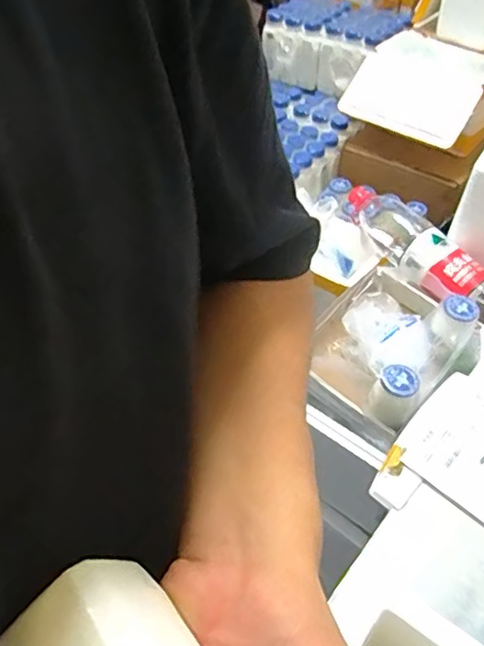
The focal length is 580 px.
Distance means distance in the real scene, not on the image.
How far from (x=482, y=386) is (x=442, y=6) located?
2.950ft

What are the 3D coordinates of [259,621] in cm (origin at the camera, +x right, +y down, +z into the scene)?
(0.7, 10.3, 20.5)

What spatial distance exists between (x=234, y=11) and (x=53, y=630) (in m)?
0.242

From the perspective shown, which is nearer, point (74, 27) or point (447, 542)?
point (74, 27)

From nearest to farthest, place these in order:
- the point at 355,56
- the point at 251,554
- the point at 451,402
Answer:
1. the point at 251,554
2. the point at 451,402
3. the point at 355,56

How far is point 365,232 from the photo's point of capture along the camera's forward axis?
95.7cm

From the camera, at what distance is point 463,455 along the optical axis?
0.632 meters

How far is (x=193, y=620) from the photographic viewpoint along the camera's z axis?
0.221 meters

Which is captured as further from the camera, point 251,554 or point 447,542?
point 447,542

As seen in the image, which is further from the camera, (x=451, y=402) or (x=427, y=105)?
(x=427, y=105)

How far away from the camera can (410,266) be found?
87.1 cm

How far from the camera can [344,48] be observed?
124.7cm

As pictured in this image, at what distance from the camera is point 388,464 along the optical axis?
644 mm

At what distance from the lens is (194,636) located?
0.220m

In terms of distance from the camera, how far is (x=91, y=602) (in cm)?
19.9

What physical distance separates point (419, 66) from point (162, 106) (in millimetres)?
1114

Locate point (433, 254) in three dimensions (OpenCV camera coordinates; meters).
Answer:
(0.297, -0.107, 0.881)

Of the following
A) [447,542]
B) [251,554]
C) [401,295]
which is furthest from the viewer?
[401,295]

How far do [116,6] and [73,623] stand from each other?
0.195 metres

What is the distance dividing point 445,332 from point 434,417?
15.8 centimetres

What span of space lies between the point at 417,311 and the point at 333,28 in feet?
2.458

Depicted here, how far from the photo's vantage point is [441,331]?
0.795 meters

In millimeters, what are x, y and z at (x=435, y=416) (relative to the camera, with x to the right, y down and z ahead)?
(229, 110, 675)
